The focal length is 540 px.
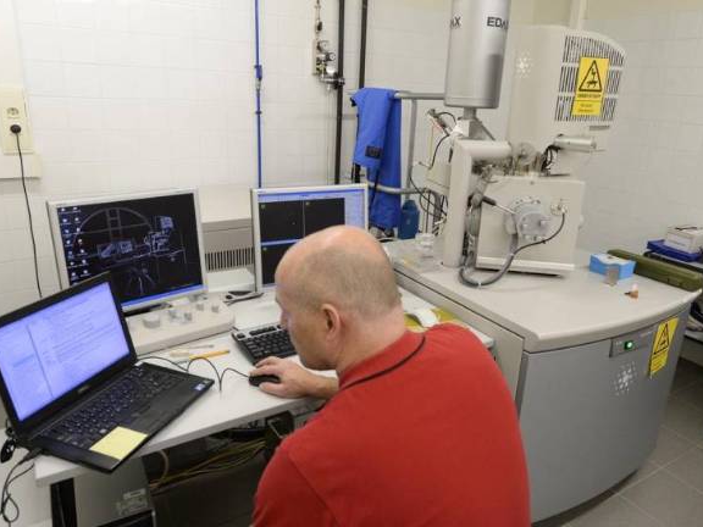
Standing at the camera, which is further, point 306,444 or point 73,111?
point 73,111

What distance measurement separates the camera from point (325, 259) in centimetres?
101

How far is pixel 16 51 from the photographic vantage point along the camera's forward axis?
2515mm

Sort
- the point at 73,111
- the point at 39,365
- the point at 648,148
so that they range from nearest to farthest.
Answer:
the point at 39,365 → the point at 73,111 → the point at 648,148

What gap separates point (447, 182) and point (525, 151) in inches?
12.5

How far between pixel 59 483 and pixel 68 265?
587mm

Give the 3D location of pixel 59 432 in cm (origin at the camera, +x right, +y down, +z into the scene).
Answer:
(-67, 39, 126)

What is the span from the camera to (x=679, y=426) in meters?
2.69

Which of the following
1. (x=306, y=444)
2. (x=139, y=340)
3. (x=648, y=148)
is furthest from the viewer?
(x=648, y=148)

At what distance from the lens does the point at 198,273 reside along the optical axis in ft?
5.97

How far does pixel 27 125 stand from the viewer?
2.62 meters

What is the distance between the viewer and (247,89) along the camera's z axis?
3118 millimetres

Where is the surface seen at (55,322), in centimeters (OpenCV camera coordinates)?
(-72, 14, 133)

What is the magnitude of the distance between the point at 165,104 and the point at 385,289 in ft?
7.79

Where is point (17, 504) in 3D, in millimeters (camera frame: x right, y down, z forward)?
(-871, 630, 1427)

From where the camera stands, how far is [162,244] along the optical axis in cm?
172

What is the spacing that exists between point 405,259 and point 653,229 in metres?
1.98

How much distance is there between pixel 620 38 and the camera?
339 centimetres

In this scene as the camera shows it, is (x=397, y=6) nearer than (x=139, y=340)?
No

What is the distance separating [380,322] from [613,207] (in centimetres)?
314

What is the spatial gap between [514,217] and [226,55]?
6.28 feet

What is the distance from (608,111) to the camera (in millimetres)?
2054
